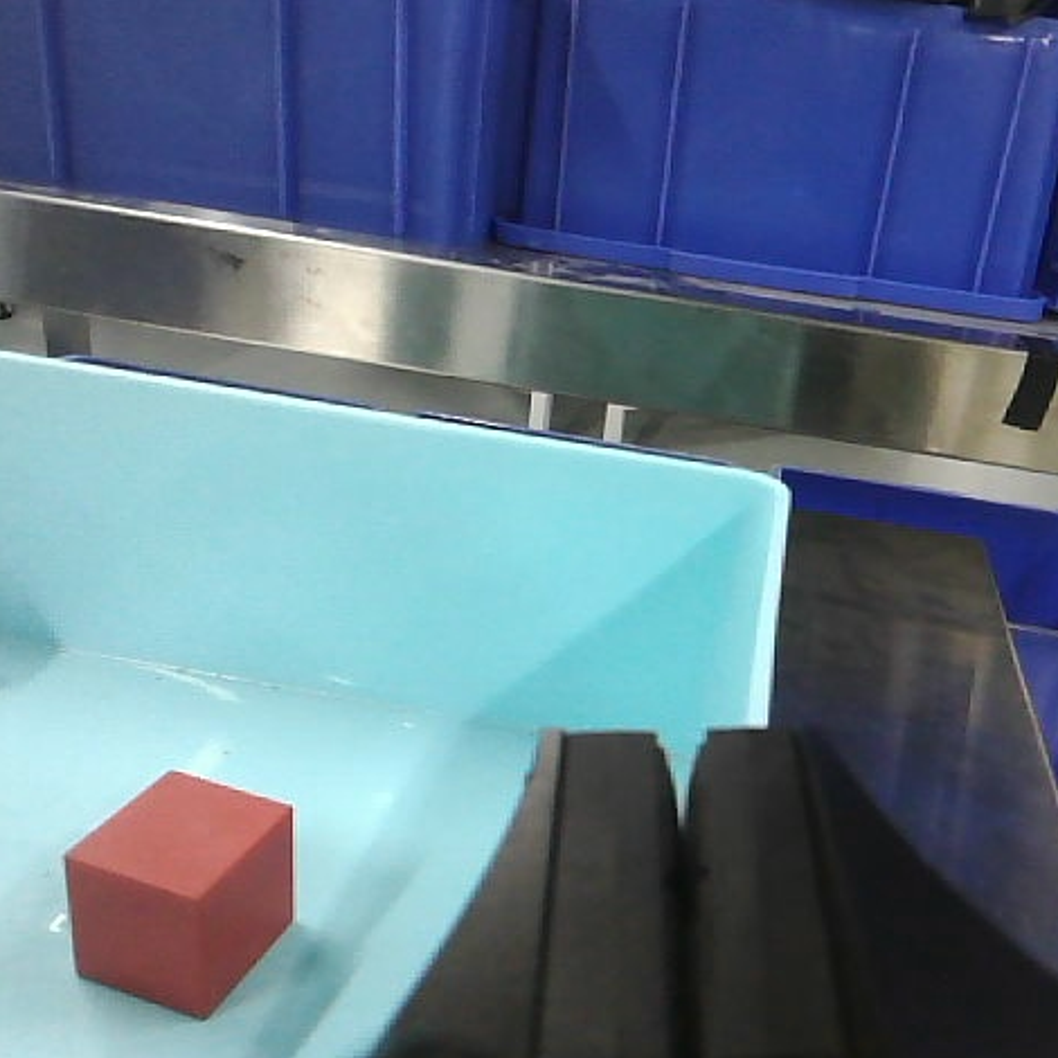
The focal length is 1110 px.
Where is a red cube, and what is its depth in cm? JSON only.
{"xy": [183, 892], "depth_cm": 23.5}
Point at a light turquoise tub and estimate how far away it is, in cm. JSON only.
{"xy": [631, 563], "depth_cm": 33.9}
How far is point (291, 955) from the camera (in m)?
0.27
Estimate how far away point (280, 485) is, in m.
0.34
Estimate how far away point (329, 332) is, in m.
0.57
